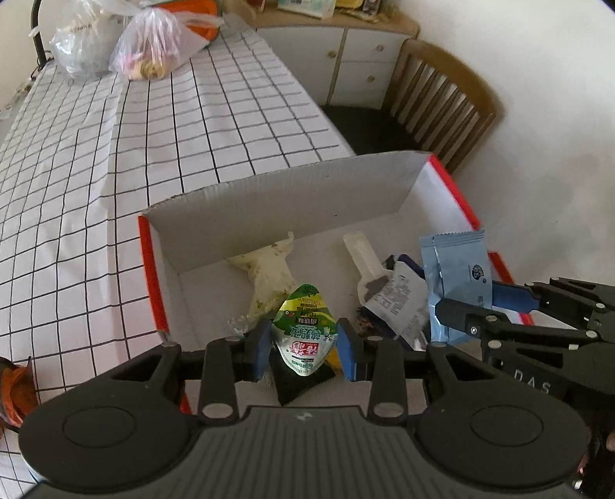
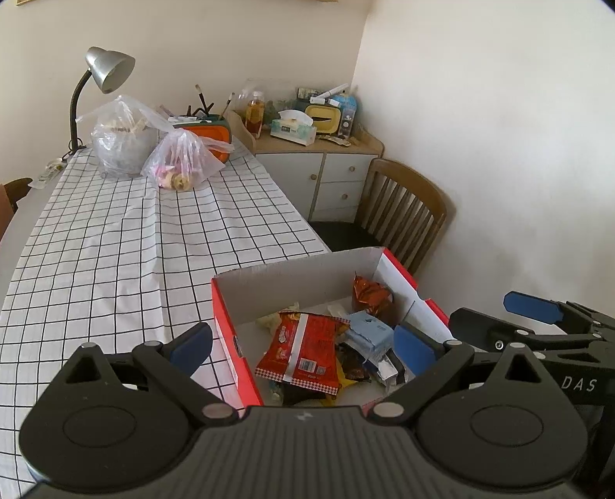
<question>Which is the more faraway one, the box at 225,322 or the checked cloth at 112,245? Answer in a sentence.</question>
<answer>Of the box at 225,322 and the checked cloth at 112,245, the one sitting further away is the checked cloth.</answer>
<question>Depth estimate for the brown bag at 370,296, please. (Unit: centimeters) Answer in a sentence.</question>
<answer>The brown bag at 370,296 appears at a camera distance of 44.4 centimeters.</answer>
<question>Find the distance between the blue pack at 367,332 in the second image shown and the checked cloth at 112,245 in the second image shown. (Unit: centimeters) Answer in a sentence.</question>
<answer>The distance from the blue pack at 367,332 in the second image shown to the checked cloth at 112,245 in the second image shown is 50.4 centimeters.</answer>
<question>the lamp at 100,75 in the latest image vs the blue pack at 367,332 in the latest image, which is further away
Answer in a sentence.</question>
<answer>Between the lamp at 100,75 in the latest image and the blue pack at 367,332 in the latest image, the object deeper in the scene is the lamp.</answer>
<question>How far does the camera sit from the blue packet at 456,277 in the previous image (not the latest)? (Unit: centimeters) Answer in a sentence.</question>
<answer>The range from the camera to the blue packet at 456,277 in the previous image (not the latest) is 18.3 centimeters.</answer>
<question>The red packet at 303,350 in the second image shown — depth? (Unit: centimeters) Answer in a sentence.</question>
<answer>The red packet at 303,350 in the second image shown appears at a camera distance of 34.1 centimeters.</answer>
